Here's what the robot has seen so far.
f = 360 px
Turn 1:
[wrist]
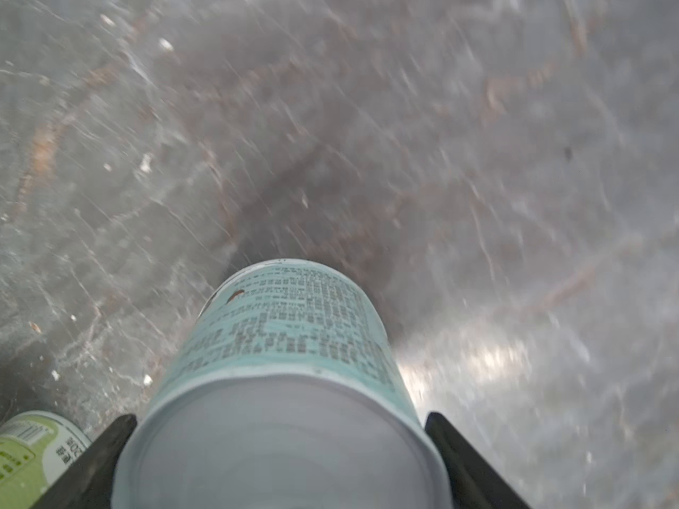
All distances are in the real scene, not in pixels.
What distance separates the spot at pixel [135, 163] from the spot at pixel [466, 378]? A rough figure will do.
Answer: about 0.16 m
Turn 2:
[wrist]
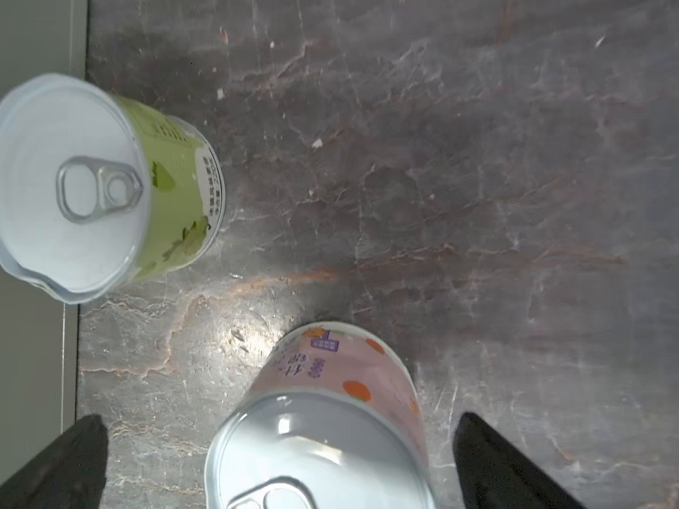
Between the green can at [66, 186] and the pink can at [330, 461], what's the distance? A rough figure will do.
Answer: about 0.12 m
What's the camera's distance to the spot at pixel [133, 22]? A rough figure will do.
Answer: about 0.16 m
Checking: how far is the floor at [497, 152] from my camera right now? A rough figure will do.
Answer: about 0.15 m
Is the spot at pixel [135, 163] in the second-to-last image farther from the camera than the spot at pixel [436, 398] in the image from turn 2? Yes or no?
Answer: no
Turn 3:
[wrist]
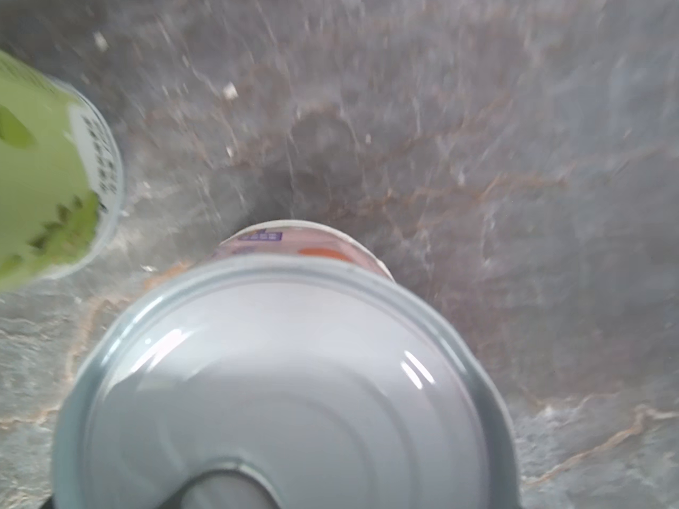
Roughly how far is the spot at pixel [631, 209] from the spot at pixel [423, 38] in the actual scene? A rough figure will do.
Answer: about 0.10 m
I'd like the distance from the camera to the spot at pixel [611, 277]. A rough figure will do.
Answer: about 0.15 m
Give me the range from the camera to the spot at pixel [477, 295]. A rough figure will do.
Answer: about 0.15 m
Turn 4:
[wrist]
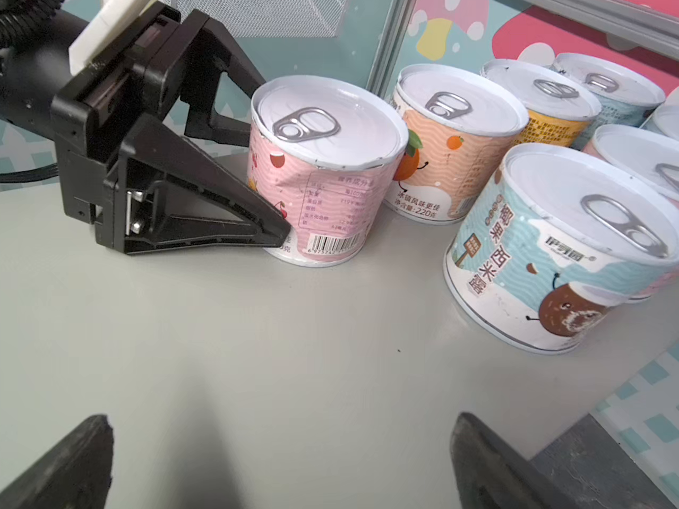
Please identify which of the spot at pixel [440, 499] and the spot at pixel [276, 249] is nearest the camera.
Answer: the spot at pixel [440, 499]
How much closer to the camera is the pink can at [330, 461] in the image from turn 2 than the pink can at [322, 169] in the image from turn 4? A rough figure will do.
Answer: 0.04 m
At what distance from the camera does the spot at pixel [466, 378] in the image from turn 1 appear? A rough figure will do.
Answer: about 0.15 m
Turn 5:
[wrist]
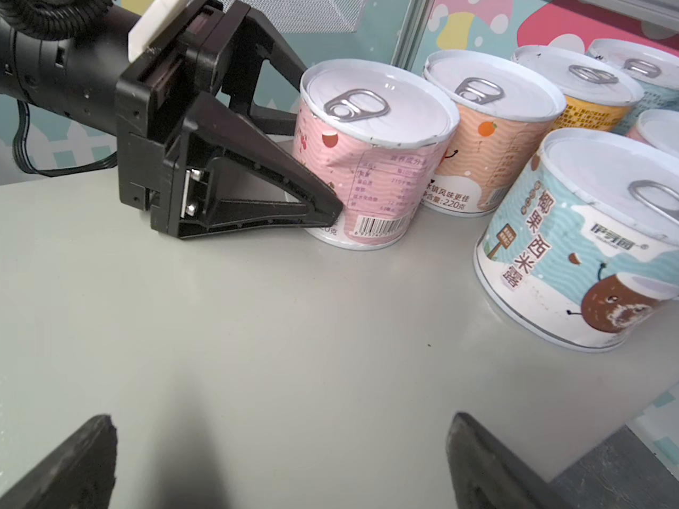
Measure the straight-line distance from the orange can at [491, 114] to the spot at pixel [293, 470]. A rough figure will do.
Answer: about 0.17 m
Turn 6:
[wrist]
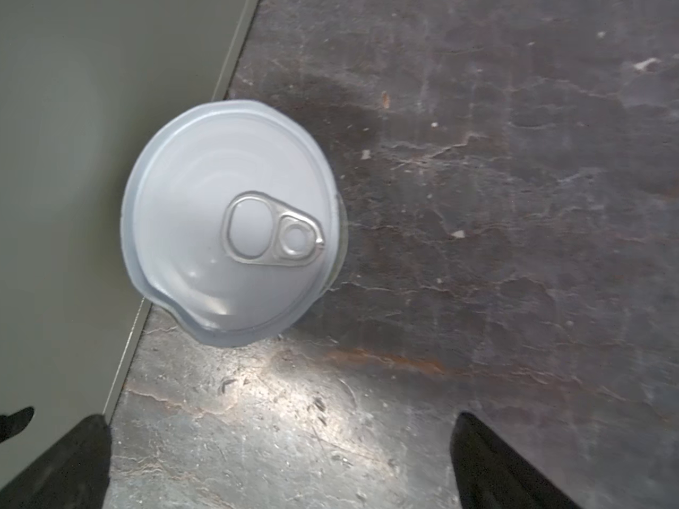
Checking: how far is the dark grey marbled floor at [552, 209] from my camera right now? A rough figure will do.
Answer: about 0.17 m
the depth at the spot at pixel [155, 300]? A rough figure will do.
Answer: about 0.11 m
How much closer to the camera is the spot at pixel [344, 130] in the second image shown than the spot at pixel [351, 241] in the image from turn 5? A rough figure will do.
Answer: 0.03 m
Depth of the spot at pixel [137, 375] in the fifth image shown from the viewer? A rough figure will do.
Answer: about 0.12 m
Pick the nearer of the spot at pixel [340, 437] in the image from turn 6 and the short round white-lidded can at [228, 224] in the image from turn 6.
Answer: the short round white-lidded can at [228, 224] in the image from turn 6
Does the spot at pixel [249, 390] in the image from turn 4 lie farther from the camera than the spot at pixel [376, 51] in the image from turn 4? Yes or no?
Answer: no
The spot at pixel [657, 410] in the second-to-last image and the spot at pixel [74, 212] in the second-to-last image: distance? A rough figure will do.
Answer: about 0.76 m
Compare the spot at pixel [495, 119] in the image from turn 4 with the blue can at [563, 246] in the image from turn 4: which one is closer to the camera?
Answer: the blue can at [563, 246] in the image from turn 4
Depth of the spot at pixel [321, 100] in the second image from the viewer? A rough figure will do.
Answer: about 0.16 m
